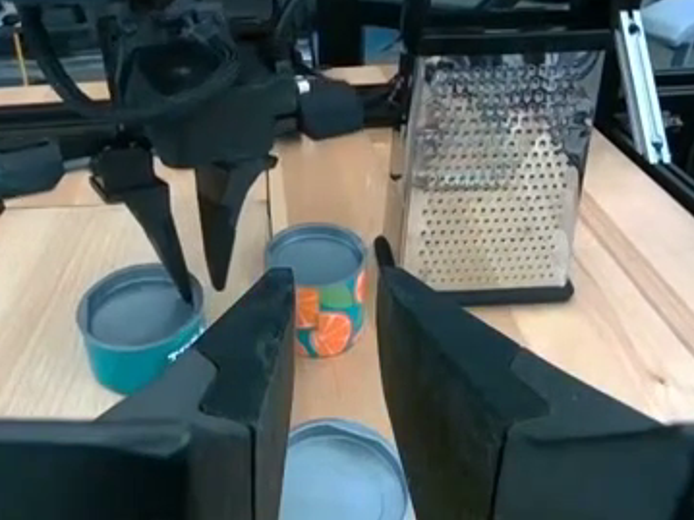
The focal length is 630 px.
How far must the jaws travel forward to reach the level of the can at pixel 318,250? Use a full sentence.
Along where the gripper points, the separation between its tips and the can at pixel 318,250 is 0.264 m.
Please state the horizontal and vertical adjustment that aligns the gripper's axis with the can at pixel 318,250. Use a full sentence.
The sideways and vertical offset from the gripper's axis to the can at pixel 318,250 is 0.016 m to the right and 0.121 m down.
